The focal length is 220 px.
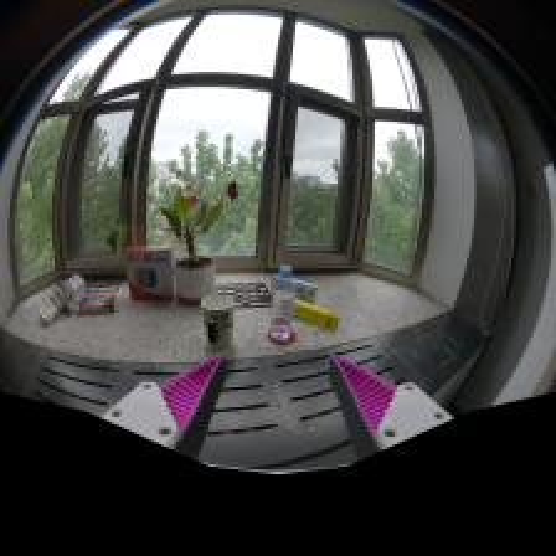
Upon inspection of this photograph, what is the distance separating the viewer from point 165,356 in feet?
1.625

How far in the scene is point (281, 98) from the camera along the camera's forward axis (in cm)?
89.2

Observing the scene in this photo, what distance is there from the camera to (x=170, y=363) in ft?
1.548

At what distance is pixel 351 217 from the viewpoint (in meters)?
1.256

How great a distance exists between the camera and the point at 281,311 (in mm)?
600

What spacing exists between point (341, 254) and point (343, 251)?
1.16 inches

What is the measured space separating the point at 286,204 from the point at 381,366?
865 millimetres

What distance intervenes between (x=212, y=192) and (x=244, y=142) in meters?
0.326

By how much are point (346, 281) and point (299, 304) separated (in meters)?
0.546

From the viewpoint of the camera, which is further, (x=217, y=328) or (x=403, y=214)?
(x=403, y=214)

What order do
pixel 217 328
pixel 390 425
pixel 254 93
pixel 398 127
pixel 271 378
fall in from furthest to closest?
pixel 398 127
pixel 254 93
pixel 217 328
pixel 271 378
pixel 390 425

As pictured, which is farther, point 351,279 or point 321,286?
point 351,279

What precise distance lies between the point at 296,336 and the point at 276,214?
0.676m

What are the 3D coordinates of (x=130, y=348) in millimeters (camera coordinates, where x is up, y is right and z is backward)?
(-204, -422, -486)

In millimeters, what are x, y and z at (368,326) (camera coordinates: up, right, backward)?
(-180, 331, -736)

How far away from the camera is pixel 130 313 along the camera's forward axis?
2.154 ft

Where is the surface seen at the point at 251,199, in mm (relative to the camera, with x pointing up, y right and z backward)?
(422, -144, -1127)

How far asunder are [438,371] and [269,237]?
99.7 cm

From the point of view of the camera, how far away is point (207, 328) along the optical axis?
1.735ft

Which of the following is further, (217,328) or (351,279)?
(351,279)

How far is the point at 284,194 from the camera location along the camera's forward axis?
3.452ft

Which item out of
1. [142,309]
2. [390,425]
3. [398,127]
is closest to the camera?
[390,425]

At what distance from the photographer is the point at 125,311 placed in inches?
26.25
